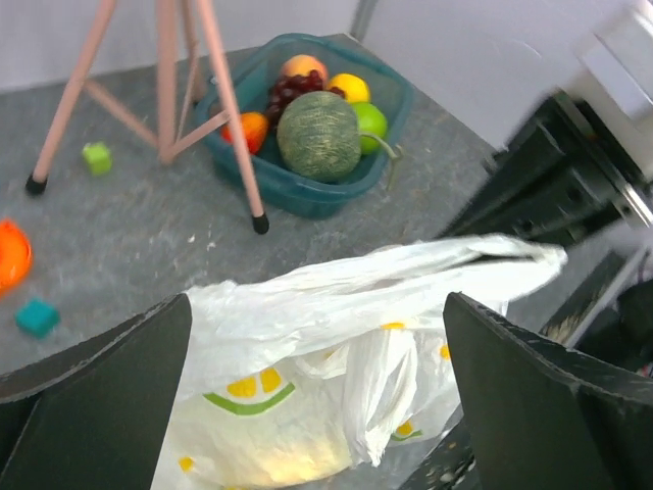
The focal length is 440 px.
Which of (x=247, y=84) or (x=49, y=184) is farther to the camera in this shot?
(x=247, y=84)

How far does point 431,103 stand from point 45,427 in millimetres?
906

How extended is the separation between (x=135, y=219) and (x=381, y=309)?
16.04 inches

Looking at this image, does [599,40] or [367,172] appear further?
[367,172]

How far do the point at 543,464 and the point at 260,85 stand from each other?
68.5cm

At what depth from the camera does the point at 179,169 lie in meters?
0.593

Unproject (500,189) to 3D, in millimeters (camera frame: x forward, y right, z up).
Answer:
(243, 95, 31)

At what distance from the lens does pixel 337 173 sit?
1.931 feet

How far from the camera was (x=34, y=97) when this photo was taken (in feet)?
1.992

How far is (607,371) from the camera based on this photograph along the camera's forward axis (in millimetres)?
83

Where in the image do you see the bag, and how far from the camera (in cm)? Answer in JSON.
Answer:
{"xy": [321, 337], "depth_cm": 21.7}

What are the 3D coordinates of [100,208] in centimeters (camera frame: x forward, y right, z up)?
(52.2, -26.9, 4.3)

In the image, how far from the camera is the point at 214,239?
53.7cm

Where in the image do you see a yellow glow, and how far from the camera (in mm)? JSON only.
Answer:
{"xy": [291, 444], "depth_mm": 335}

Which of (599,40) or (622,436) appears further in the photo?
(599,40)

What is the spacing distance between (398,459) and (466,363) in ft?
1.159

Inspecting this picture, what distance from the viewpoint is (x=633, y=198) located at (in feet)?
0.688

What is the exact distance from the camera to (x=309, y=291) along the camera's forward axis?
0.228 meters

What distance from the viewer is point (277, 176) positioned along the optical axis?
20.43 inches
